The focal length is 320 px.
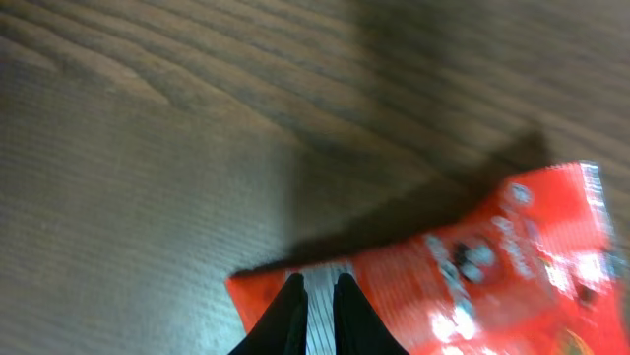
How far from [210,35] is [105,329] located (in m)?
0.159

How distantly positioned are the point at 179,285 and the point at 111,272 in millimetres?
35

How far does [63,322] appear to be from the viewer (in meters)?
0.158

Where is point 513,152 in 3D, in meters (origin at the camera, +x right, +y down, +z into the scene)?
(0.102, -0.013, 0.165)

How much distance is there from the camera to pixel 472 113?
0.165 m

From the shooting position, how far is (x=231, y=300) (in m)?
0.158

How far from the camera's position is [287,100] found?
0.540 ft

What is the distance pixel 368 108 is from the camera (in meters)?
0.165

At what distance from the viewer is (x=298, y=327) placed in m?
0.077

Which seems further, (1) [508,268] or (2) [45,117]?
(2) [45,117]

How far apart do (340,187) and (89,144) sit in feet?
0.428

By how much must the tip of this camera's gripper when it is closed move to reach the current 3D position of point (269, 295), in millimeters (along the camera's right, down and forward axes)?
(-21, 20, 51)

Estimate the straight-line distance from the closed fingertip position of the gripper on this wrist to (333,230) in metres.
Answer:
0.067

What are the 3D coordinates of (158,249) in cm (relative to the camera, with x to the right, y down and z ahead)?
(-8.0, 3.6, 16.0)

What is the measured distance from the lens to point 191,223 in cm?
16.1

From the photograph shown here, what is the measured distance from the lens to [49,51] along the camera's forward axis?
0.164m

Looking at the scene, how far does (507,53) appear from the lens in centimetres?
16.7

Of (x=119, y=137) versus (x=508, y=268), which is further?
(x=119, y=137)

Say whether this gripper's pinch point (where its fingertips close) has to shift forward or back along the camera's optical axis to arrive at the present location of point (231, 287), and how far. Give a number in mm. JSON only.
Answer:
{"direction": "forward", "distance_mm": 61}

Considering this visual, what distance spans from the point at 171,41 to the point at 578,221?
20.4 centimetres

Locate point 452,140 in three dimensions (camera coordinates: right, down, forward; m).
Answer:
(0.070, -0.019, 0.165)

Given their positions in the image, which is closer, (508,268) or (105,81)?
(508,268)

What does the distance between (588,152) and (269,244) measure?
17.2cm

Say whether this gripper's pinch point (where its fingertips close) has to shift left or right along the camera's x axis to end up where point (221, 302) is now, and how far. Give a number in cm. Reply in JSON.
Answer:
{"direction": "left", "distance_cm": 4.7}

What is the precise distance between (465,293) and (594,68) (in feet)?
0.467
